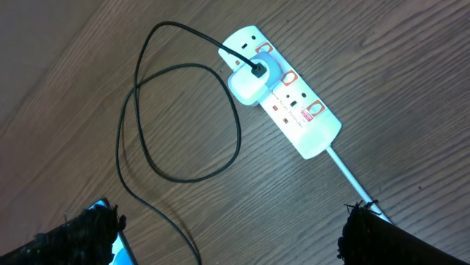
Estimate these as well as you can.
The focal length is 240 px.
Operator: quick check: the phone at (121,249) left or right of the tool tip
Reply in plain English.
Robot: My answer: left.
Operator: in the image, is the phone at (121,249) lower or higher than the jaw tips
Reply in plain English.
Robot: In the image, the phone at (121,249) appears lower than the jaw tips.
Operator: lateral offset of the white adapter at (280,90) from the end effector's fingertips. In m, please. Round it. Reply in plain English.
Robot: 0.06 m to the right, more or less.
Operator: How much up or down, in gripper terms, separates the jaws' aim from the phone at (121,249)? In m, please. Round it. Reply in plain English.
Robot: 0.31 m down in the tool frame.
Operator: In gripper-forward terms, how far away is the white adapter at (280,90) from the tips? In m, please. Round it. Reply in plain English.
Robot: Around 0.24 m to go.
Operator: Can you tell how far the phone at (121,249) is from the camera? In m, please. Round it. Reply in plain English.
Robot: The depth is 0.44 m.
